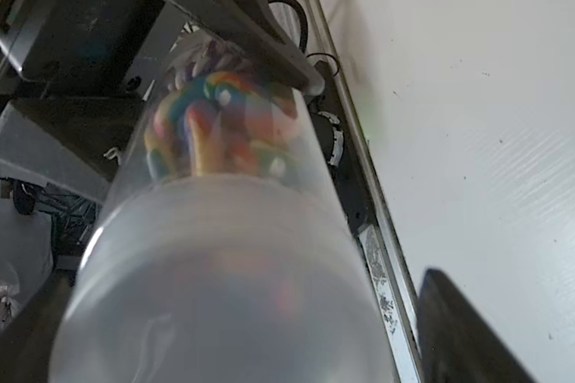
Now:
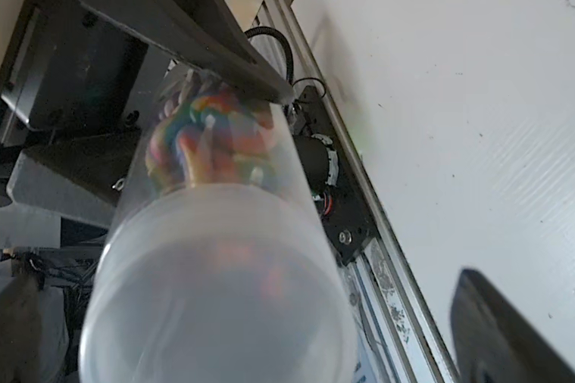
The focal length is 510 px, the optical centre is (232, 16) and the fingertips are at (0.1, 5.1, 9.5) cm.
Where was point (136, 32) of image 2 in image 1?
out of view
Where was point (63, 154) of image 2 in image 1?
[55, 111]
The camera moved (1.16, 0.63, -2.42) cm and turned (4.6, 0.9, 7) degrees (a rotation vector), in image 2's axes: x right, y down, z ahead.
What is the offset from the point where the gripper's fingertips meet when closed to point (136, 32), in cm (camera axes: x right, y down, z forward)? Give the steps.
In image 1: out of view, so can't triangulate
Depth: about 16.7 cm
Right of the camera = (x - centre x) * depth / focal length = (136 - 232) * 16.7 / 510 = -3.1 cm
Down from the camera = (y - centre y) * depth / focal length = (32 - 16) * 16.7 / 510 = 0.5 cm
From the fingertips = (right, down, depth) - fingertips = (-3.1, 0.5, 16.7) - (0.1, 5.1, 9.5) = (-3.2, -4.6, 7.2) cm
Would closing now pinch that exact spot? no
